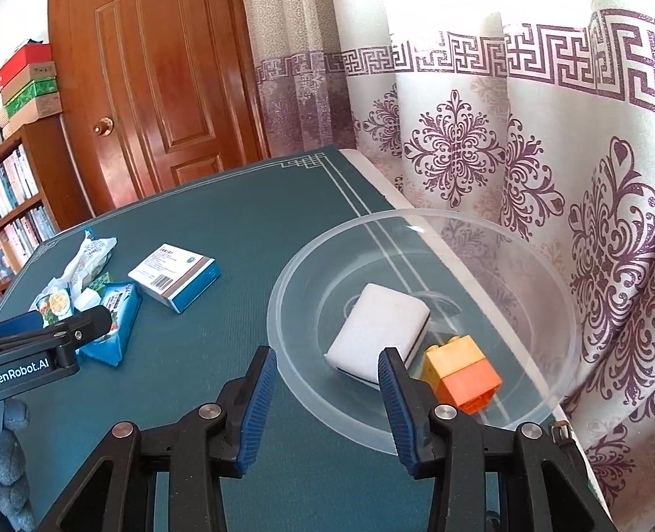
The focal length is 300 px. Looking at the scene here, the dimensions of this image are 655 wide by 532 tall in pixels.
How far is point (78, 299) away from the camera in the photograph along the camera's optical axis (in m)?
0.251

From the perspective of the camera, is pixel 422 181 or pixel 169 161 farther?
pixel 169 161

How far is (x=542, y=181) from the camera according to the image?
7.55 inches

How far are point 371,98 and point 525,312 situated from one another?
0.417m

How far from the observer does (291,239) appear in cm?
33.4

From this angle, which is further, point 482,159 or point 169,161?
point 169,161

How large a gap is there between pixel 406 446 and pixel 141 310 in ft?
0.968

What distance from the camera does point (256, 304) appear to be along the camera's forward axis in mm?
259

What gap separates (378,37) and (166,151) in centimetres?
85.2

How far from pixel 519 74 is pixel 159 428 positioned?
29.9 centimetres

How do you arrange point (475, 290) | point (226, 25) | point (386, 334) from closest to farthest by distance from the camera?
point (386, 334) < point (475, 290) < point (226, 25)

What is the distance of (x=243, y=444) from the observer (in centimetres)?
6.8

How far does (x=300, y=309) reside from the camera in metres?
0.223

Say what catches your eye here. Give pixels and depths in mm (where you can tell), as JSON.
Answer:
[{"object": "patterned curtain", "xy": [569, 164], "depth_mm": 160}, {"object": "clear plastic bowl", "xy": [540, 414]}, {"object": "orange-and-yellow brick", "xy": [462, 374], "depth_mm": 144}, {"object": "white block", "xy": [376, 330], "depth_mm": 177}]

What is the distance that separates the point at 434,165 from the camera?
1.049 feet

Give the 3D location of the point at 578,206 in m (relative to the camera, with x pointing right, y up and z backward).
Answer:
(0.184, 0.046, -0.161)

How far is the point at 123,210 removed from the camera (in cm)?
51.6

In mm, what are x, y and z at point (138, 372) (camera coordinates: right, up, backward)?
(-162, -90, -208)
